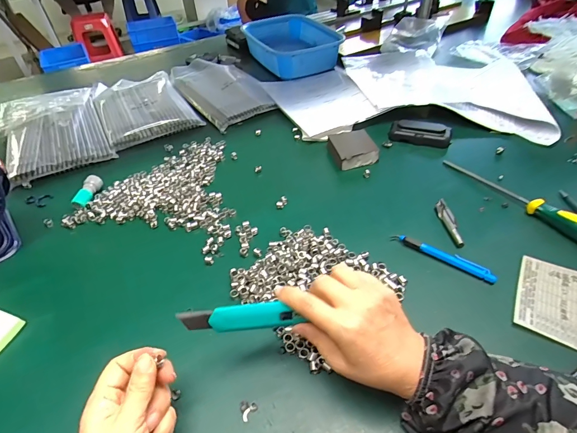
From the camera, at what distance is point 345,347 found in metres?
0.273

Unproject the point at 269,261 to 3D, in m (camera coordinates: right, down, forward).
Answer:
(-0.023, 0.056, 0.423)

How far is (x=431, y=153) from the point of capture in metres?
0.626

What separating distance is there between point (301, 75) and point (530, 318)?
0.744 metres

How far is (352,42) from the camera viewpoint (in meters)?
1.135

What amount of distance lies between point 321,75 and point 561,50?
25.11 inches

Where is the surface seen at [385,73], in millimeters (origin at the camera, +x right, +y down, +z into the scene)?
(351, -518, 1236)

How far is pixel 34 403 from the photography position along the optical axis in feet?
1.117

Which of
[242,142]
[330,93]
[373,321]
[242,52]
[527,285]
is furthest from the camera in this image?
[242,52]

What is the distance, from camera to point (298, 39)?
42.30 inches

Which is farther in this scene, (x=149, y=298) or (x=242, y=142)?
(x=242, y=142)

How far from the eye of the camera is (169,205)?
0.525m

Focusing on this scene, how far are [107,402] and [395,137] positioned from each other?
0.600 meters

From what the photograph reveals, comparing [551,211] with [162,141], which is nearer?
[551,211]

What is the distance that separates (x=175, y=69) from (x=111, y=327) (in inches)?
29.31

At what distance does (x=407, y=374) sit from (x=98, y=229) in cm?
45.6

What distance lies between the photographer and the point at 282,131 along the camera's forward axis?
69.8cm

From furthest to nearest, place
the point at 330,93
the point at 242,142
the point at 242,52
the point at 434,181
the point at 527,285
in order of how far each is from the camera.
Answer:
the point at 242,52 > the point at 330,93 > the point at 242,142 > the point at 434,181 > the point at 527,285

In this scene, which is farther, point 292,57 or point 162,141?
point 292,57

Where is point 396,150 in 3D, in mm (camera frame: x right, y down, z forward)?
(195, -120, 621)

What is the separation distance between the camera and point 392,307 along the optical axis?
0.292m

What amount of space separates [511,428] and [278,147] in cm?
52.5

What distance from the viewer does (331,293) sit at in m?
0.292
